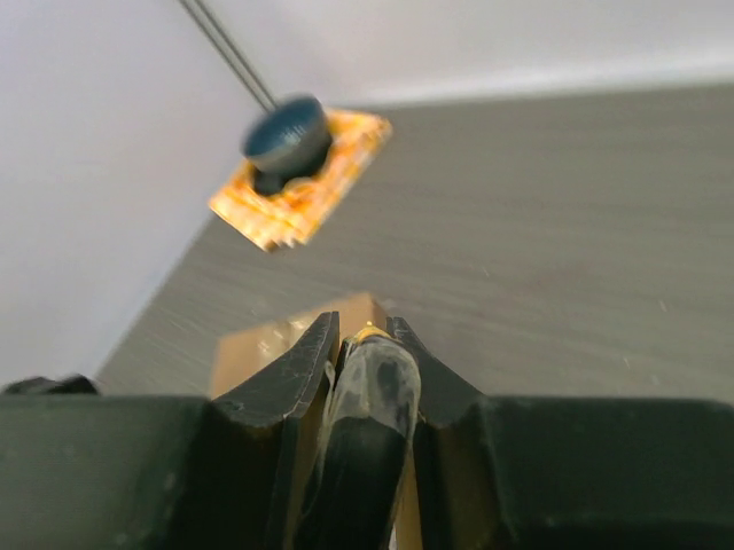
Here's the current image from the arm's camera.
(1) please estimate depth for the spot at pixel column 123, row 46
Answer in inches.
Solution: 27.1 inches.
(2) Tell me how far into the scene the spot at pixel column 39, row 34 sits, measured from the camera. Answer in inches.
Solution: 24.1 inches.
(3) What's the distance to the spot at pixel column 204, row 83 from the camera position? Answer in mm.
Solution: 796 millimeters.
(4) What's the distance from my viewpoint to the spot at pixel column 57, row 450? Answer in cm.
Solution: 3.2 centimeters.
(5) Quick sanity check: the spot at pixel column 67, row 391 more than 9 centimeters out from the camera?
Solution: Yes.
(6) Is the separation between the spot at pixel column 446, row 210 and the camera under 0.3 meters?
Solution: No.
